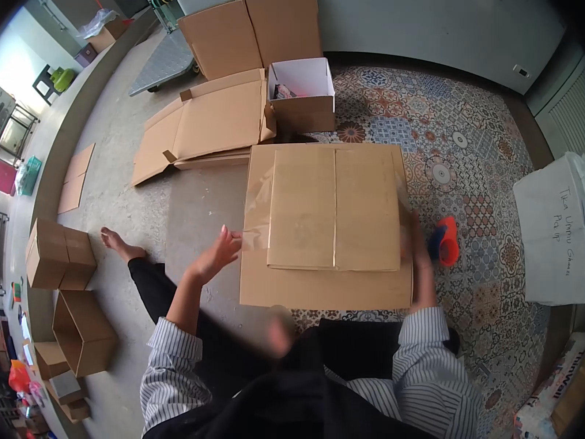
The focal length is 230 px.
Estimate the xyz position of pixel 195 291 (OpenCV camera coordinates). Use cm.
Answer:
(-17.4, 12.9, 36.4)

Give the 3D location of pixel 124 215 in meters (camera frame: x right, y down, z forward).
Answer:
(-0.741, -0.024, 0.789)

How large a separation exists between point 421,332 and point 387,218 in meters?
0.238

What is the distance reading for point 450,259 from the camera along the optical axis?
20.14 inches

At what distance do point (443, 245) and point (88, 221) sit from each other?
1533mm

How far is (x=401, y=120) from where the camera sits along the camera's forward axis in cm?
69.6

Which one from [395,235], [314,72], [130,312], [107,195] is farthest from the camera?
[107,195]

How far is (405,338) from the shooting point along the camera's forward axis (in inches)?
13.61

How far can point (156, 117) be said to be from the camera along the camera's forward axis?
840 millimetres

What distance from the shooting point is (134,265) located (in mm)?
629

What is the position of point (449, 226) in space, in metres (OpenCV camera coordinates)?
(0.450, 0.015, 0.530)

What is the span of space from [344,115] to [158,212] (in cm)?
77.8

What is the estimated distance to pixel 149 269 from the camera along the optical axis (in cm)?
62.8

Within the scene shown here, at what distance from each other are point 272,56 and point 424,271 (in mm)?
813

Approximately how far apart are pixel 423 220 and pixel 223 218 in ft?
2.040

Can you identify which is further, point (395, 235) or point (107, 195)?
point (107, 195)

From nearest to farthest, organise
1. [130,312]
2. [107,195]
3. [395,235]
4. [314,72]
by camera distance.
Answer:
[395,235] < [314,72] < [130,312] < [107,195]

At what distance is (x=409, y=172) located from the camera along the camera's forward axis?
646 millimetres

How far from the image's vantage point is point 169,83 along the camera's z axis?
3.073 feet

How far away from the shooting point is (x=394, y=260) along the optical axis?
0.871 ft

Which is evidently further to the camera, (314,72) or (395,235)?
(314,72)

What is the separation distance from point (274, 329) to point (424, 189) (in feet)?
2.024
